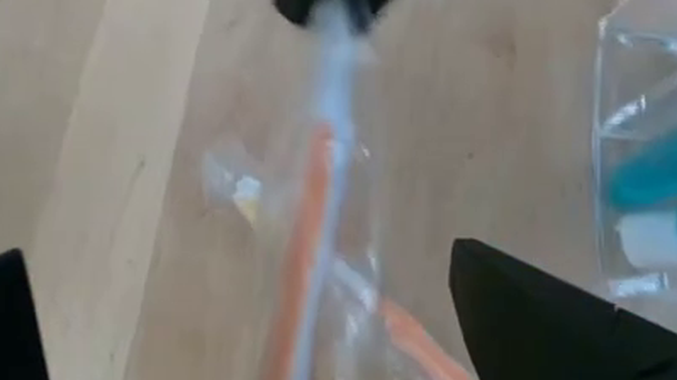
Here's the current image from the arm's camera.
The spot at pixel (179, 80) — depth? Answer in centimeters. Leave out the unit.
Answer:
22.9
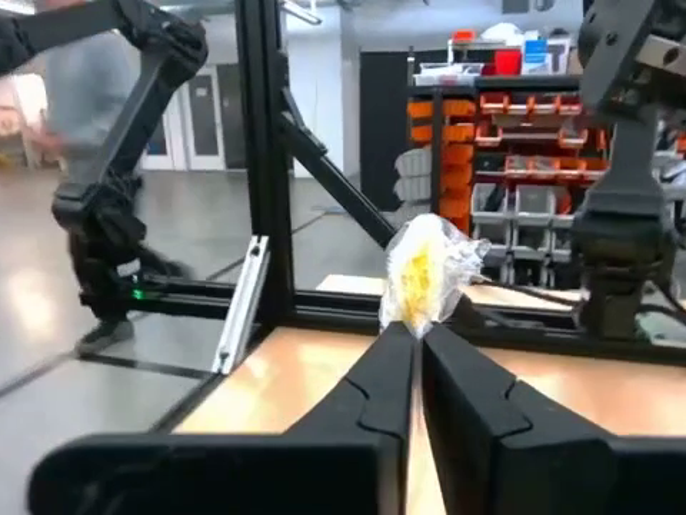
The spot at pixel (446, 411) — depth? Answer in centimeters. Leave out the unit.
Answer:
7.9
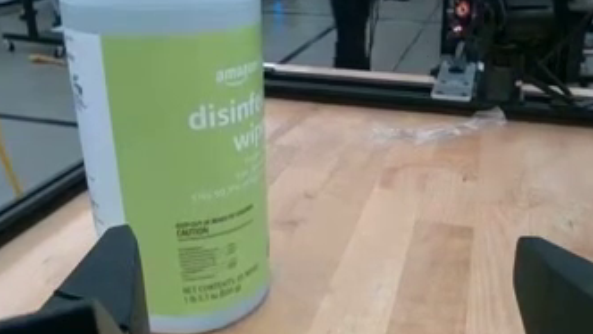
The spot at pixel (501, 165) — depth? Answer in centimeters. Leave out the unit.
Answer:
60.0
